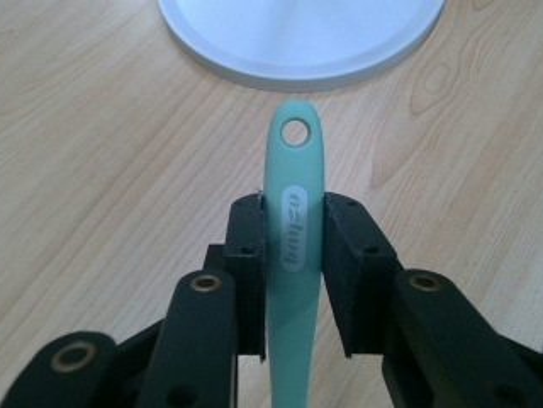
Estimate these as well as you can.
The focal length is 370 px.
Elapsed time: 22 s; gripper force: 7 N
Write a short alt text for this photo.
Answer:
Robot gripper holding a mint-green handle
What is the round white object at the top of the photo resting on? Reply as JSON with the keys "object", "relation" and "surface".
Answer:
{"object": "round white object", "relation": "on", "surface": "wood-grain table"}
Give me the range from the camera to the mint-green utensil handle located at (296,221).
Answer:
96 millimeters
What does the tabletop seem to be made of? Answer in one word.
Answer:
Wood
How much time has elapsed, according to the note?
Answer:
22 seconds
